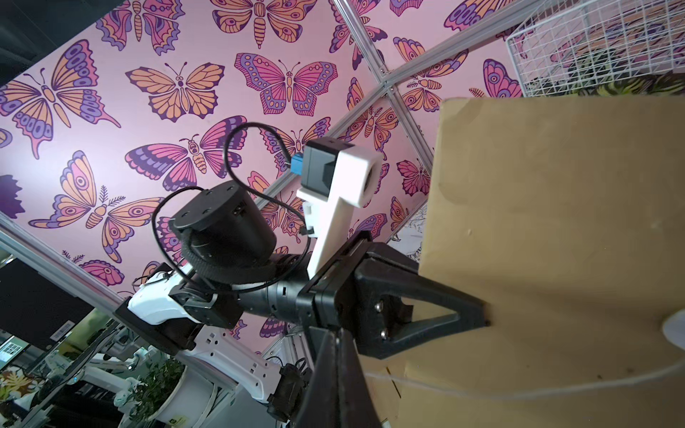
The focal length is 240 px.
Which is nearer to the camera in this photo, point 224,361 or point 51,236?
point 224,361

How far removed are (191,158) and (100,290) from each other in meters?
0.41

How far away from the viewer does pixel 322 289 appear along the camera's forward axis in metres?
0.15

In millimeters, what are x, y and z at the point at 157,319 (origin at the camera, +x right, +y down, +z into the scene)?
(-237, 136, 320)

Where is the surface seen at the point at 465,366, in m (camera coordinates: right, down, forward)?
(0.088, 0.099, 0.163)

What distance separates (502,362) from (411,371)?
0.221ft

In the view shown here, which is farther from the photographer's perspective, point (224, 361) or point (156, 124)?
point (156, 124)

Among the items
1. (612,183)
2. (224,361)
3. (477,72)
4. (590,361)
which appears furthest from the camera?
(477,72)

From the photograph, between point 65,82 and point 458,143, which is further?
point 65,82

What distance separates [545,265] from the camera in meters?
0.12

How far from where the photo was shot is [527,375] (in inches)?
5.65

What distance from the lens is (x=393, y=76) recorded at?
742 mm

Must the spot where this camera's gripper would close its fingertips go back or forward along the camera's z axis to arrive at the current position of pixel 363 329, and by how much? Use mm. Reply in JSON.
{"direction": "forward", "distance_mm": 70}

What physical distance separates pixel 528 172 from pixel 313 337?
0.467 ft

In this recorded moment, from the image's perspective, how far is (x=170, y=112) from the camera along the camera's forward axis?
64.3 centimetres

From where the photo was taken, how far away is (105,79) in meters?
0.59

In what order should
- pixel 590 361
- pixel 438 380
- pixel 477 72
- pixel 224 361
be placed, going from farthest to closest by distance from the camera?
pixel 477 72 > pixel 224 361 > pixel 438 380 > pixel 590 361

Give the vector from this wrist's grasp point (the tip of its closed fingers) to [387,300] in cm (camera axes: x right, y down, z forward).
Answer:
(3.4, 0.7, 7.0)

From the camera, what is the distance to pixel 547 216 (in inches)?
4.40

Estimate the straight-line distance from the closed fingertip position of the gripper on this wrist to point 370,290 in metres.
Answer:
0.06

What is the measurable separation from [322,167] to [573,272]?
0.450 ft

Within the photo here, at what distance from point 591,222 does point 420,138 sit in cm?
83.4

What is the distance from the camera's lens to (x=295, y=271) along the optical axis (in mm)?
197

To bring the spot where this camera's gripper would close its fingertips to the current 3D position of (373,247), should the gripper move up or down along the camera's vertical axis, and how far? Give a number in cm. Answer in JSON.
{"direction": "up", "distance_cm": 2.4}

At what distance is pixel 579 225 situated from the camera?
10.7cm

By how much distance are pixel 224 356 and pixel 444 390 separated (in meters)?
0.43

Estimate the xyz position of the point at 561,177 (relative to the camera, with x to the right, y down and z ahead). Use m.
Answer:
(0.098, -0.013, 0.105)
